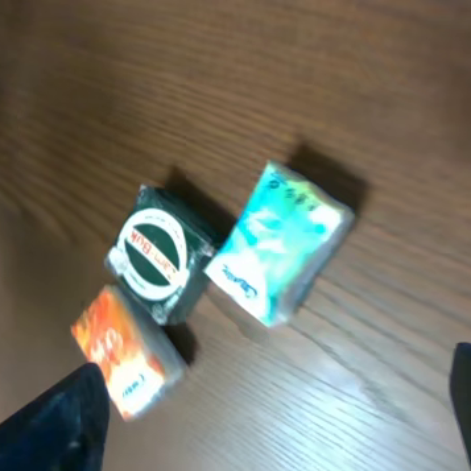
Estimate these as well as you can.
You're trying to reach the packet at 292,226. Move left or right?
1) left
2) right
2
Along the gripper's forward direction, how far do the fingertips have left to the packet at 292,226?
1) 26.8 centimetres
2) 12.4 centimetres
2
